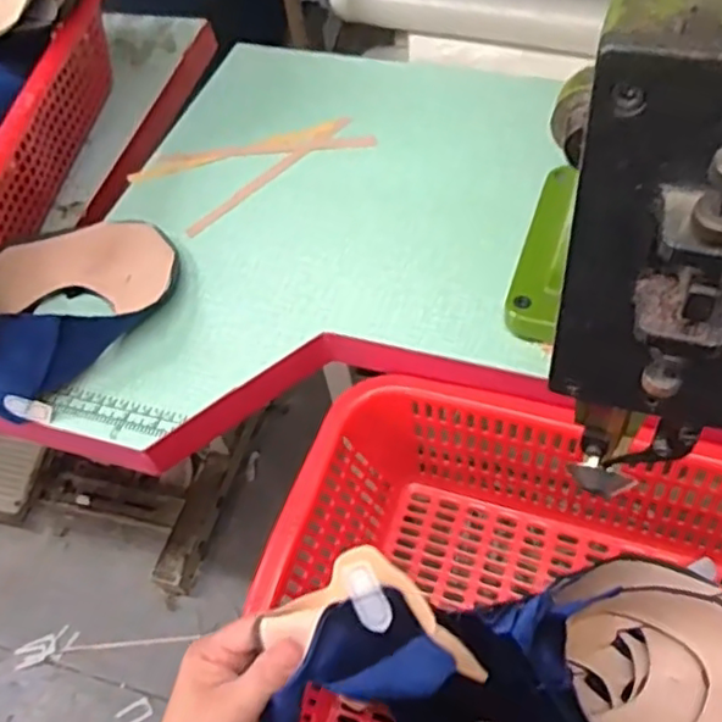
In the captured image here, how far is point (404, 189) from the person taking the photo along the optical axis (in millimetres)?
679

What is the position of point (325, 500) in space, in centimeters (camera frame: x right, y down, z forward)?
(-2.8, 10.9, 58.0)

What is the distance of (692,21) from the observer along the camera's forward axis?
173 millimetres

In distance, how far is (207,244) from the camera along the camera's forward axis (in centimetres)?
66.8

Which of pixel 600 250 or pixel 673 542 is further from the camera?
pixel 673 542

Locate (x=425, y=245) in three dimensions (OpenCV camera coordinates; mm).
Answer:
(55, -99, 637)

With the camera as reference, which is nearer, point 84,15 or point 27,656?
point 84,15

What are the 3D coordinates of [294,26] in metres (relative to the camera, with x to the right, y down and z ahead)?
(-0.123, -0.625, 1.408)

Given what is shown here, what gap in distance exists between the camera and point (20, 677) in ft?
3.915

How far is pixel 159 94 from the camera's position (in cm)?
79.7

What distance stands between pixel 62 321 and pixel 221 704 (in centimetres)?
29.3

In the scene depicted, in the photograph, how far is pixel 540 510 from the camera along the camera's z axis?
63.6 cm

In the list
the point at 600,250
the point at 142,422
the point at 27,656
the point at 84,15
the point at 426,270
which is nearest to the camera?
the point at 600,250

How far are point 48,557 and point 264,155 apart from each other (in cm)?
88.4

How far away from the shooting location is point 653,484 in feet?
1.819

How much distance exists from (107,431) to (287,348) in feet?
0.481

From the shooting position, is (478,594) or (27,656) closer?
(478,594)

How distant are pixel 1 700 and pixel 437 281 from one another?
3.369ft

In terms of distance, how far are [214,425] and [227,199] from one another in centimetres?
24.0

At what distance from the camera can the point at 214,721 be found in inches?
15.80

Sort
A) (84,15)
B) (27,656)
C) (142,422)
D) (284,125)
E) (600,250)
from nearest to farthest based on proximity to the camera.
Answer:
(600,250) < (142,422) < (84,15) < (284,125) < (27,656)

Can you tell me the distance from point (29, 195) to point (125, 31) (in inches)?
11.47

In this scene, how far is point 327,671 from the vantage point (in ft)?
1.287
